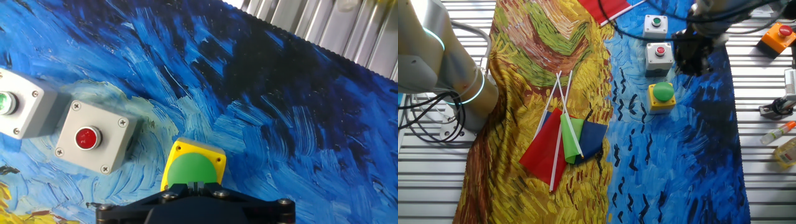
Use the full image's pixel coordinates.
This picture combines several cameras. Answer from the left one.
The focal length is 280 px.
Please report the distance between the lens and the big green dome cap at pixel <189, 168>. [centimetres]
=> I'd say 33.7 centimetres.
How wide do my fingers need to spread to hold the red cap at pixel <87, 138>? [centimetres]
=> I'd say 2.4 centimetres.
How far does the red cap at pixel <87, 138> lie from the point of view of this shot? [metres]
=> I'd estimate 0.329 metres.
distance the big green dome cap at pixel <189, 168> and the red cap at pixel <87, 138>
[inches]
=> Straight line: 4.9 inches.
